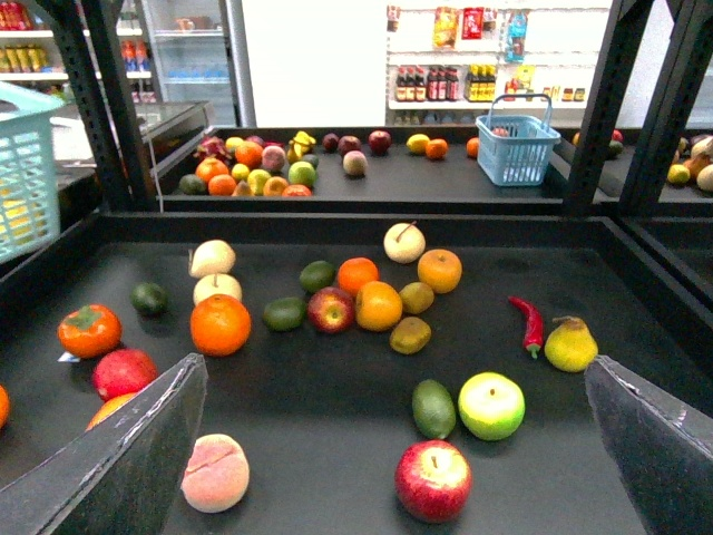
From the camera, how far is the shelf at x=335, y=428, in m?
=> roughly 0.596 m
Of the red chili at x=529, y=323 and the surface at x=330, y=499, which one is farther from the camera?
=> the red chili at x=529, y=323
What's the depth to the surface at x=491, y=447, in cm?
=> roughly 56.9 cm
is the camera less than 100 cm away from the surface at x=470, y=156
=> no
